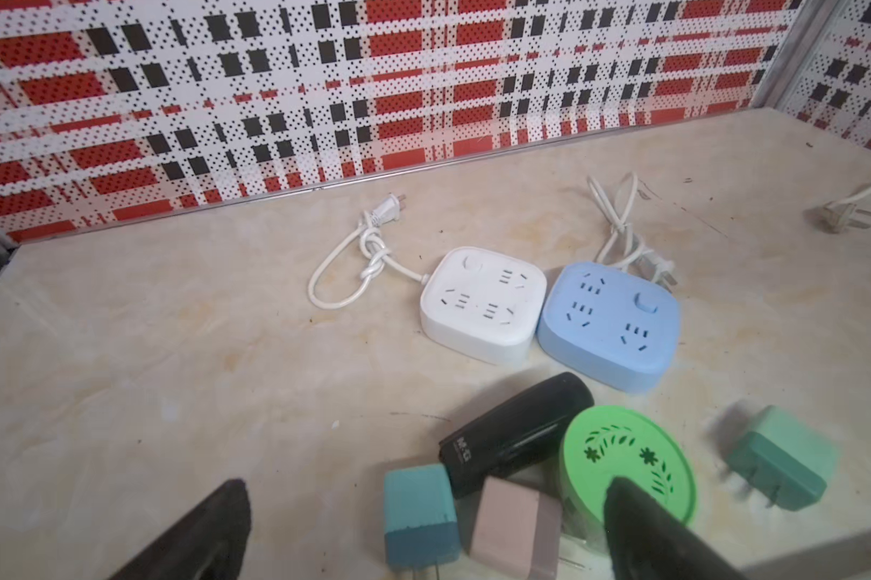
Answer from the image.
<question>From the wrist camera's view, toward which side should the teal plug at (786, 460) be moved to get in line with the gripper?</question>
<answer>Left</answer>
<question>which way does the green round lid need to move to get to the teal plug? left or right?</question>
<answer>Right</answer>
